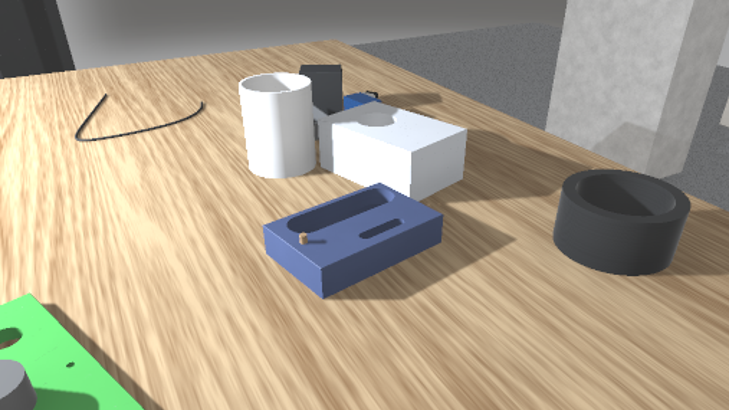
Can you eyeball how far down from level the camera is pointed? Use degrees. 28
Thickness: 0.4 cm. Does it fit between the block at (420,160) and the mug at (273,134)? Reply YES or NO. YES.
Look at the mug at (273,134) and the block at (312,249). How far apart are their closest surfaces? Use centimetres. 11.3
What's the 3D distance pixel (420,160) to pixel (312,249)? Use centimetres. 16.2
